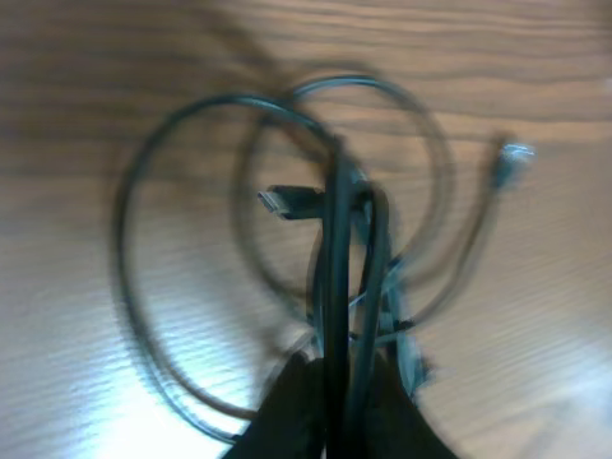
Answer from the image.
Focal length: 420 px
The distance from the camera to the surface at (474, 209) is 0.25 m.
The surface at (24, 167) and the surface at (284, 69) sit about 0.11 m from each other.
Comparing how far the surface at (284, 69) and the surface at (24, 167) are from the camera, the farther is the surface at (284, 69).
Straight-line distance, the surface at (406, 250) to the surface at (228, 370): 0.11 m.
Relative to the camera, the surface at (406, 250) sits at a depth of 0.23 m.
Relative to the camera, the surface at (228, 370) is deeper than the surface at (68, 26) by 0.03 m.
